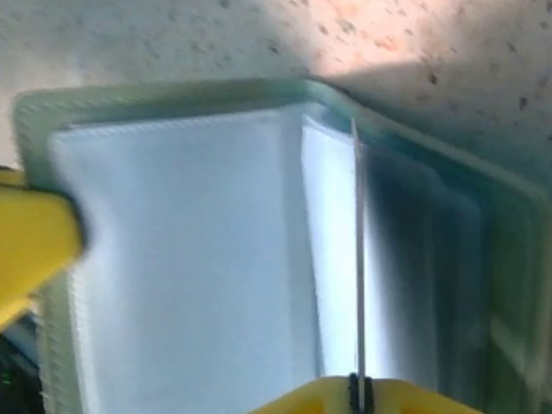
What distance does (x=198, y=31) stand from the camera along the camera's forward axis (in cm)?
19.8

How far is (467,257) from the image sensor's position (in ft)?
0.428

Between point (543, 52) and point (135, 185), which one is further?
point (135, 185)

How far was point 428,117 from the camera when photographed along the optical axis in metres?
0.137

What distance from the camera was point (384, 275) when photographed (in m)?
0.133

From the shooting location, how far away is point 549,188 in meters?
0.118

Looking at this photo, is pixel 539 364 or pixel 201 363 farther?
pixel 201 363

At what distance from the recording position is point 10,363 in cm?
50.4

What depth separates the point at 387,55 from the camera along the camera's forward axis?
0.462ft

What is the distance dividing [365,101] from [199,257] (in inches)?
2.20

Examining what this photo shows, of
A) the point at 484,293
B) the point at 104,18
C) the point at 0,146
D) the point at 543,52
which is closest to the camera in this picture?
the point at 543,52

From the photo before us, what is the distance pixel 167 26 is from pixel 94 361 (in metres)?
0.111

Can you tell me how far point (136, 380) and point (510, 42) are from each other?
0.375 ft

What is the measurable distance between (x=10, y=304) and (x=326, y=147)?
0.272 feet

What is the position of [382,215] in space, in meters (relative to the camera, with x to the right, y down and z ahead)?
(0.022, 0.002, 0.131)

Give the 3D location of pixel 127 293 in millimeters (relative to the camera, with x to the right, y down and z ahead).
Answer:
(-34, 20, 155)

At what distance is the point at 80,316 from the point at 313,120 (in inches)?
2.83

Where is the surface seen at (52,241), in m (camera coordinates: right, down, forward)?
(-0.049, 0.008, 0.148)

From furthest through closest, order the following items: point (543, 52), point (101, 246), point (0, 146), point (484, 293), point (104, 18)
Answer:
point (0, 146) > point (104, 18) > point (101, 246) > point (484, 293) > point (543, 52)

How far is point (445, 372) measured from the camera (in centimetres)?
13.3

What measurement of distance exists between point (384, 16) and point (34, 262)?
94 millimetres

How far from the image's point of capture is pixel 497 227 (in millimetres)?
127

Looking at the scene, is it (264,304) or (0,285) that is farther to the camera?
(264,304)
